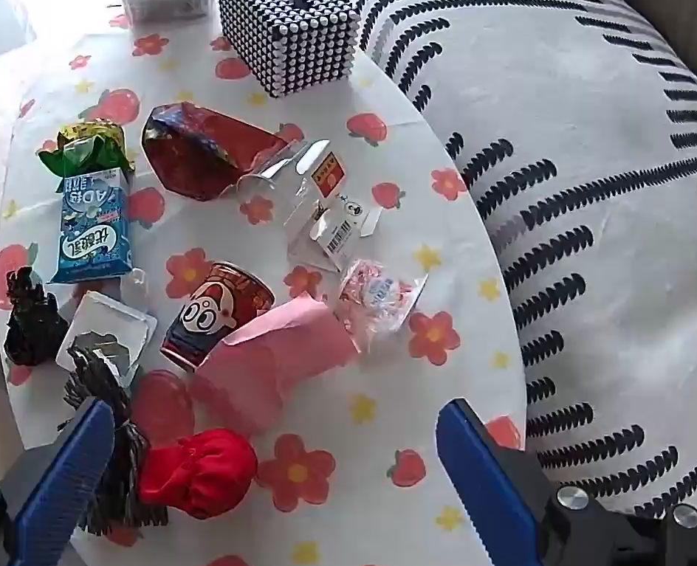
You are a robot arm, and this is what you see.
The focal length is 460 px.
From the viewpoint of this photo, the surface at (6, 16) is 112.8 cm away.
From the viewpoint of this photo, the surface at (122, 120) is 48.2 cm away.
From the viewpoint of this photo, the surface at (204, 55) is 54.4 cm away.
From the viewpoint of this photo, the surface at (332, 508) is 35.8 cm away.
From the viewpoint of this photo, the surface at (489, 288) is 46.5 cm away.
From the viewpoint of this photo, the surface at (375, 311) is 38.3 cm away.
